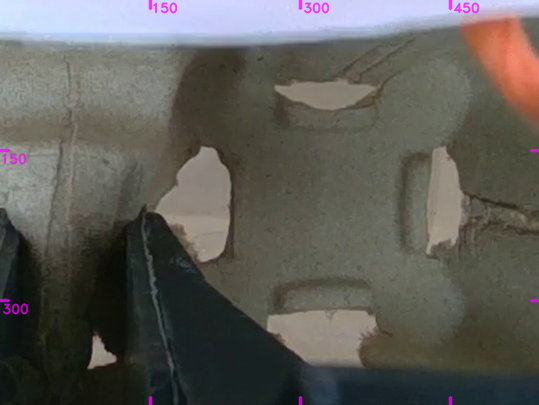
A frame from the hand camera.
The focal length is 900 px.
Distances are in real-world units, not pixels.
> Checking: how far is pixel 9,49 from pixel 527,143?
3.8 inches.
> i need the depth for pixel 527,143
6.9 inches.
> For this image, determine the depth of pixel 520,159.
6.9 inches.
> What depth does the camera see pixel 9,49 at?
4.9 inches.
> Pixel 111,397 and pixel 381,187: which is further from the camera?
Pixel 381,187.
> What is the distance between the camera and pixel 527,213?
6.9 inches.
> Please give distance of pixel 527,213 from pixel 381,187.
1.0 inches.
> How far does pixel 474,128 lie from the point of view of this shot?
7.2 inches.
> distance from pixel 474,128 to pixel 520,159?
0.5 inches.
